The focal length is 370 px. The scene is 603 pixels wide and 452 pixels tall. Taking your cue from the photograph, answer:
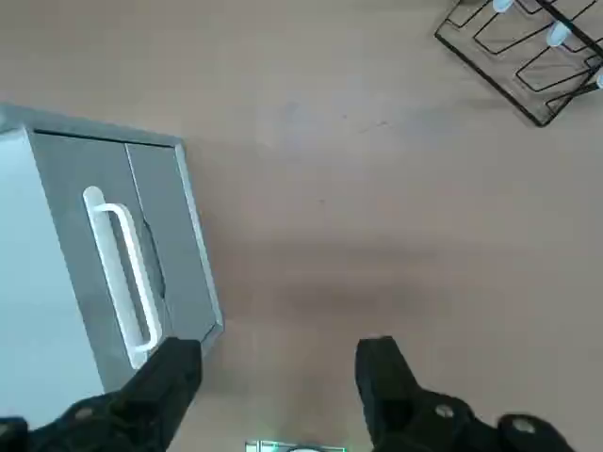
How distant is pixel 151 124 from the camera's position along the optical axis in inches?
24.31

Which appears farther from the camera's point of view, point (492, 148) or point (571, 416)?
point (571, 416)

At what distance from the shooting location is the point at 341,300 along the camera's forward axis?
0.644 metres

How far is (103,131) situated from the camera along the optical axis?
1.332ft

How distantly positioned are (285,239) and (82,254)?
13.34 inches

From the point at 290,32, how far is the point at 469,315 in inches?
22.09

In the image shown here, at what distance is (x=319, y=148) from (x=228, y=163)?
157mm

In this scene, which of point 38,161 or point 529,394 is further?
point 529,394

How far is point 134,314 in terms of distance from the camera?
0.399 metres

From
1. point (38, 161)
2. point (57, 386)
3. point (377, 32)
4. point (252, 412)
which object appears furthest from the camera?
point (252, 412)

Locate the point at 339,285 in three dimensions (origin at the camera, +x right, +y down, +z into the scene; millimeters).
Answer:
(62, 98, 640)

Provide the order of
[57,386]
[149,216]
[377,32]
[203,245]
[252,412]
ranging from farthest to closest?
[252,412], [203,245], [377,32], [149,216], [57,386]

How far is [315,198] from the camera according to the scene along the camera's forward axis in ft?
2.027

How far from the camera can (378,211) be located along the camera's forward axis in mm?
613

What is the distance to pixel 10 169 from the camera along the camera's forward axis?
0.306 meters

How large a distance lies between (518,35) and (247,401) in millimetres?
775

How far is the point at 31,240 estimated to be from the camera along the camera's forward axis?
318 mm

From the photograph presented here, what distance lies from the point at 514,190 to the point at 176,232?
1.788 ft

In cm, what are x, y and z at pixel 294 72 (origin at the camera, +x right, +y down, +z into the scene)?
(-1.6, -25.4, 58.6)

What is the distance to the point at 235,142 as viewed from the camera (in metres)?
0.612

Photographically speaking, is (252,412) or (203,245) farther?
(252,412)

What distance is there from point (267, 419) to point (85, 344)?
1.520 ft

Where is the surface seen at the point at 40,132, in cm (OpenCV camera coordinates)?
(-23.4, -8.7, 32.1)
